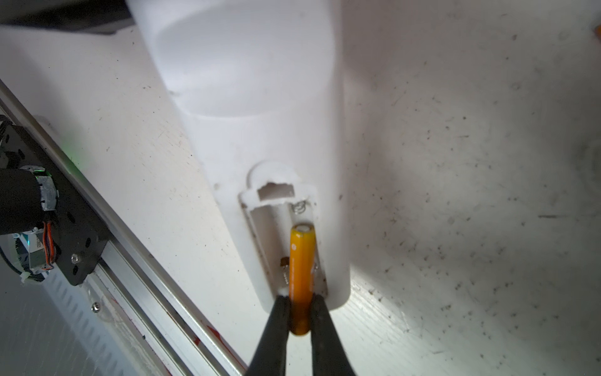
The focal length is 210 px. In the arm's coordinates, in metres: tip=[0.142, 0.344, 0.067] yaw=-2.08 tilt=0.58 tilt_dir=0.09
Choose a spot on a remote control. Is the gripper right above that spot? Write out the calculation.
Remote control: pixel (247, 97)
Spot straight below the gripper: (297, 305)
Gap right in the image ≈ 0.003 m
Gap up in the image ≈ 0.071 m
Image right, in the arm's axes = (cos(yaw), sin(yaw)) = (cos(-2.08), sin(-2.08)) = (-0.487, -0.873)
Image up, in the arm's axes = (-sin(yaw), cos(yaw)) = (0.873, -0.487)
Move = gap right × image right + gap up × image up = 0.003 × (-0.487, -0.873) + 0.071 × (0.873, -0.487) = (0.061, -0.037) m
Target = tip + move = (0.142, 0.344) + (0.061, -0.037) = (0.203, 0.307) m
Distance to move = √(0.061² + (-0.037)²) = 0.071 m
Lined up (within 0.02 m)? 0.071 ≥ 0.02, so no
